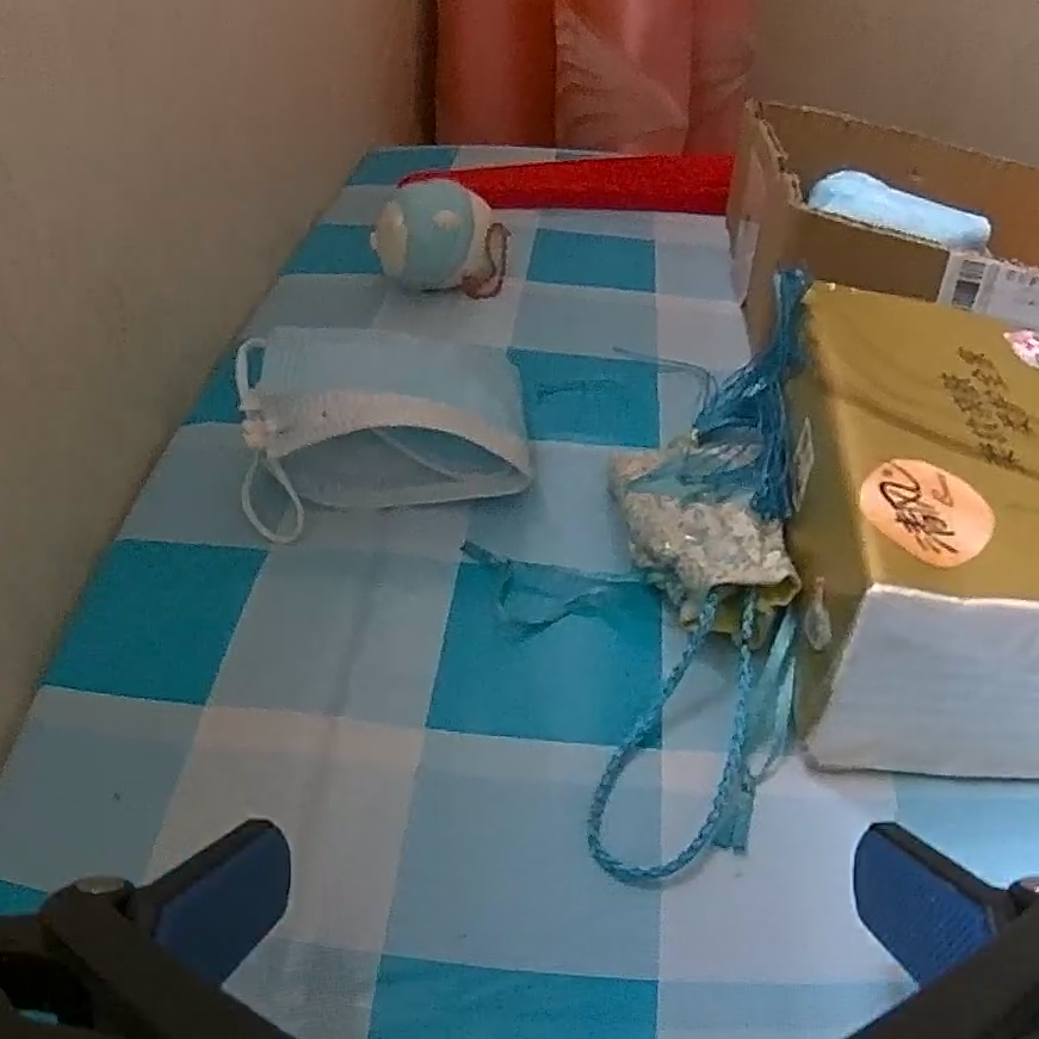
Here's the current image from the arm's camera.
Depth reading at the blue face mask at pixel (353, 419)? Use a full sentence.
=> Along the camera's viewing axis, the blue face mask at pixel (353, 419) is 23.1 cm out.
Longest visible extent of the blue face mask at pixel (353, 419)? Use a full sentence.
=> The physical length of the blue face mask at pixel (353, 419) comes to roughly 8.2 cm.
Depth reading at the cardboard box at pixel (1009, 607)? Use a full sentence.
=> Along the camera's viewing axis, the cardboard box at pixel (1009, 607) is 16.0 cm out.
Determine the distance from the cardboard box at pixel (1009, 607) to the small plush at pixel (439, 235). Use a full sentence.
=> In the real scene, the cardboard box at pixel (1009, 607) and the small plush at pixel (439, 235) are separated by 25.3 cm, point to point.
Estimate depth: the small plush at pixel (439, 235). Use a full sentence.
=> From the viewpoint of this photo, the small plush at pixel (439, 235) is 31.6 cm away.
